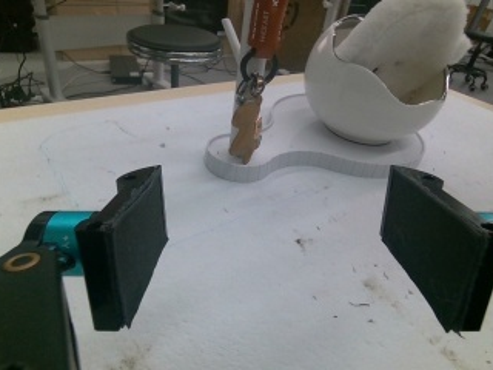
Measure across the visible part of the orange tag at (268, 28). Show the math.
Physical size ≈ 2.2 cm
Endpoints: (249, 24), (281, 31)
Size in pixels = √((281 − 249)² + (31 − 24)²) = 33 px
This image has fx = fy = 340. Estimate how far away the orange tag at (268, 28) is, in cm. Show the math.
Distance from the camera = focal length × physical size ÷ size in pixels = 340 × 2.2 ÷ 33 = 22.7 cm
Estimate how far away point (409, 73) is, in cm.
31.3
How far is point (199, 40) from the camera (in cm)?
109.7
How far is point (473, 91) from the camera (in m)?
2.94
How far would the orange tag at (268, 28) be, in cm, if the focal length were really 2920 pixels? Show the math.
Distance from the camera = focal length × physical size ÷ size in pixels = 2920 × 2.2 ÷ 33 = 194.7 cm
